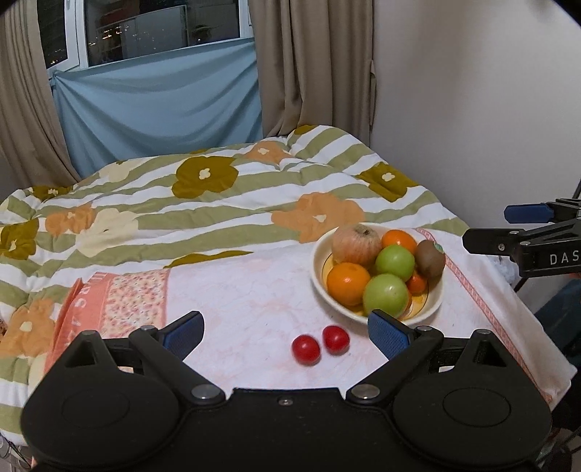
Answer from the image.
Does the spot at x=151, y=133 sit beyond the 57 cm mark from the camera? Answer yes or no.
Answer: yes
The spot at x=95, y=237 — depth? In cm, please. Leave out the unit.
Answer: 73.9
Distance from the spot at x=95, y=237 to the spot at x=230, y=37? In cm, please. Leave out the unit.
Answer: 119.3
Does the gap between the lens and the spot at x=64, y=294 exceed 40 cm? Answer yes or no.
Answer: yes
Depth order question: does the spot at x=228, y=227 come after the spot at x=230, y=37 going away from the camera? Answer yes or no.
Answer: no
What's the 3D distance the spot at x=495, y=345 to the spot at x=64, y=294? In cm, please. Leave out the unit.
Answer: 89.6
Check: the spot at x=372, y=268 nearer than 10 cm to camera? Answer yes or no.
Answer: no
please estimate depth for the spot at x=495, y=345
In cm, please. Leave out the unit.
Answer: 7.4
